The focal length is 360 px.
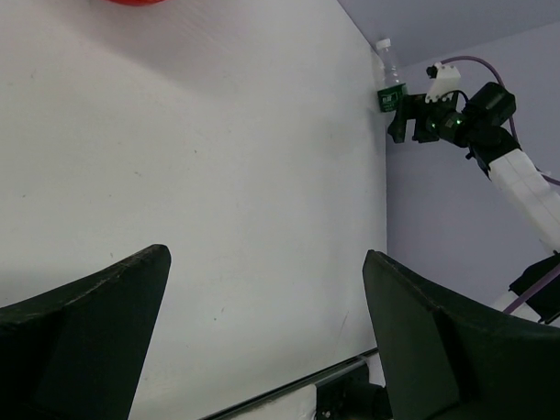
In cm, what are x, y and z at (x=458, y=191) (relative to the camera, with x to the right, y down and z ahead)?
(41.3, -4.4, 83.2)

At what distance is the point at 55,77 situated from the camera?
277 millimetres

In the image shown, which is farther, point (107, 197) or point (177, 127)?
point (177, 127)

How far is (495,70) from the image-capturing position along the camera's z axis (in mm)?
815

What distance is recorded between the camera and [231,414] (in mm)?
401

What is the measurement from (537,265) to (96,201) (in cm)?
56.4

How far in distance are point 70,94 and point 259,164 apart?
0.792ft

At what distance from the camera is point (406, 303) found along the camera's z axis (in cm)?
9.9

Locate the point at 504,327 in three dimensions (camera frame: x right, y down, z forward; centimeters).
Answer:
(4.3, 2.3, 6.8)

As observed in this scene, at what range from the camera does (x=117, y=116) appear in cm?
31.7

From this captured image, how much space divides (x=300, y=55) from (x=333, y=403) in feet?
1.84

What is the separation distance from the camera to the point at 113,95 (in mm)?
315

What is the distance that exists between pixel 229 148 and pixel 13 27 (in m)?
0.23

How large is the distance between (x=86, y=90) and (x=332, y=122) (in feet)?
1.50

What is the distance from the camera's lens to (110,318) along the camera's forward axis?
9.9cm

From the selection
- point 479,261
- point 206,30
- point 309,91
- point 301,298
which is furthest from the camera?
point 479,261

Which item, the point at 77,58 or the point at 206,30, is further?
the point at 206,30

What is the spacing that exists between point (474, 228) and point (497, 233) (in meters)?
0.05

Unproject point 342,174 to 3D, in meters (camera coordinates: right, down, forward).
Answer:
(0.120, -0.067, 0.689)

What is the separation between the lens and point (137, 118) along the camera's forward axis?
13.13 inches

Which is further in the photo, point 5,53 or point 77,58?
point 77,58

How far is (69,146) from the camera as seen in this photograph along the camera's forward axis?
28.2 cm

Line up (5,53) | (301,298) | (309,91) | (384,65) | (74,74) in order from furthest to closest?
1. (384,65)
2. (309,91)
3. (301,298)
4. (74,74)
5. (5,53)
